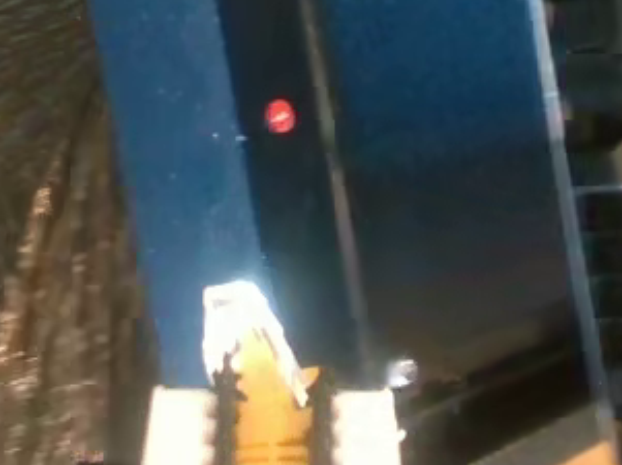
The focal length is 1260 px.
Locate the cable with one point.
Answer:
(269, 453)

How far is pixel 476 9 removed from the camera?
0.522 metres

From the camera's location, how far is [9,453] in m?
0.321

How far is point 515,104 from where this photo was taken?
53.9 cm

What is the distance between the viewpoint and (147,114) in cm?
41.0

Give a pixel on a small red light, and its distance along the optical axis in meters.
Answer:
(275, 116), 0.420 meters

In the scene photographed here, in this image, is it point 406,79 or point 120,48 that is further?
point 406,79

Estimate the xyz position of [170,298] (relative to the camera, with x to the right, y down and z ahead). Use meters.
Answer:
(-0.046, 0.022, 0.415)

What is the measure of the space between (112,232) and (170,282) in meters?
0.069

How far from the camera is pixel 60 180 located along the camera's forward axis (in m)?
0.339

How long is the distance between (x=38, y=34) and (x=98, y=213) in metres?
0.052

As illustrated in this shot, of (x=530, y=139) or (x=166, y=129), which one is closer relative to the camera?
(x=166, y=129)

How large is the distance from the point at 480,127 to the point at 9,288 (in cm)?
25.5

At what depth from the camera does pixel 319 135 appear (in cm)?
40.9

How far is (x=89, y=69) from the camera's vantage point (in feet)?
1.147

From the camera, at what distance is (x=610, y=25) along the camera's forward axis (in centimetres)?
31.0

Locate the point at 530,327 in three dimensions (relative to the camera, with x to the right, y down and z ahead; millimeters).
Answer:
(93, 40, 541)

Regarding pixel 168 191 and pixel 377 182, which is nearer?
pixel 168 191

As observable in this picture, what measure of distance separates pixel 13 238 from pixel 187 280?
0.326ft
